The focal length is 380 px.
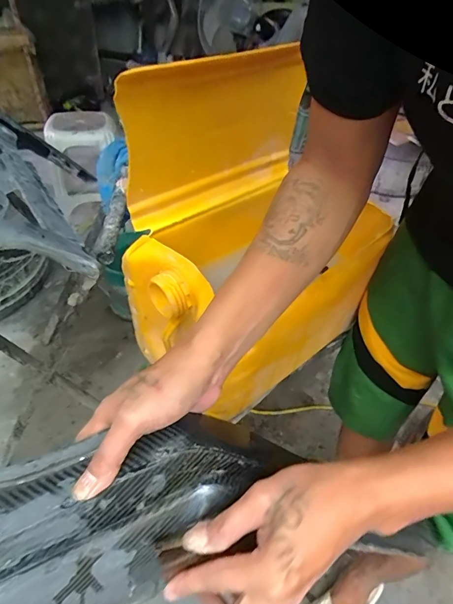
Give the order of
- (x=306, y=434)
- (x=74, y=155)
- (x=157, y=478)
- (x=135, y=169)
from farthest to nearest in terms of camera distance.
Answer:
(x=74, y=155), (x=306, y=434), (x=135, y=169), (x=157, y=478)

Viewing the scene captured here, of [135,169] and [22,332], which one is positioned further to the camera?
[22,332]

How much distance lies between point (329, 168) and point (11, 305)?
4.927 feet

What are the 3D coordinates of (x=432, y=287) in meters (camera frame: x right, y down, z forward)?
(0.266, -0.018, 0.490)

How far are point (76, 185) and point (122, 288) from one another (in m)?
1.047

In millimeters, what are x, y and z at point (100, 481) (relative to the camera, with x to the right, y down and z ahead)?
(-88, 125, 265)

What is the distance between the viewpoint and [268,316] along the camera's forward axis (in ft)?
1.097

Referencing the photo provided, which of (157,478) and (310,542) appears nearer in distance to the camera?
(310,542)

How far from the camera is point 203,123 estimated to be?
55.7 cm

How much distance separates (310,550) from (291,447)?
1.017 metres

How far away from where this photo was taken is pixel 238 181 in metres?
0.659

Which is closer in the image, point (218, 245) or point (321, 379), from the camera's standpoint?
point (218, 245)

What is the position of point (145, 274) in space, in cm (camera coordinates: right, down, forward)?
(-11.1, -3.8, 52.4)

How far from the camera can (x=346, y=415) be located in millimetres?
751

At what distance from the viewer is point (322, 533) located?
24.9 centimetres

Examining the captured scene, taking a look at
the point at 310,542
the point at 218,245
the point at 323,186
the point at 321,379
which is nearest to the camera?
the point at 310,542

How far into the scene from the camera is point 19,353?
2.633 feet

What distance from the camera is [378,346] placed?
63.7 centimetres

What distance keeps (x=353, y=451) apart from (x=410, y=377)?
273 millimetres

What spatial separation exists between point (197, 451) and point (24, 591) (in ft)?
0.486

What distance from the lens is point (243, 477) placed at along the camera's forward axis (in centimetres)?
31.7

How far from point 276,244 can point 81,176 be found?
1.641m

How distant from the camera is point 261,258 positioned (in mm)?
338
